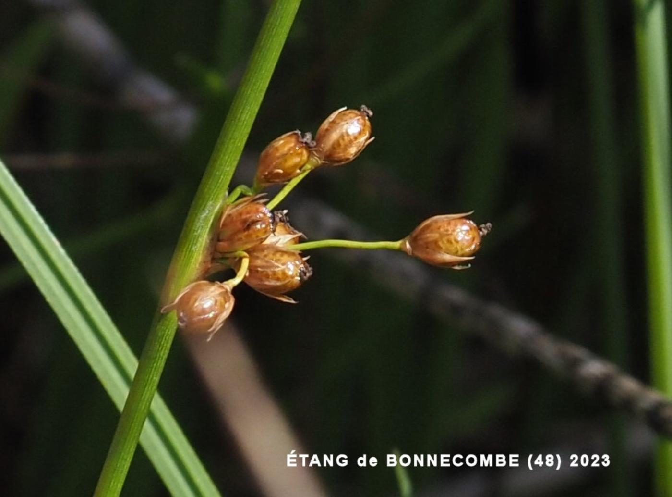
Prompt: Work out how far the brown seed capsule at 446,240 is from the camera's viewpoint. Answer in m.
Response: The camera is 0.05 metres from the brown seed capsule at 446,240.

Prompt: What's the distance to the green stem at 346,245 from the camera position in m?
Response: Estimated at 0.05 metres.

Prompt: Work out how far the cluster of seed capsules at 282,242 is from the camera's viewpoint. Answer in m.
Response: 0.05 metres from the camera.

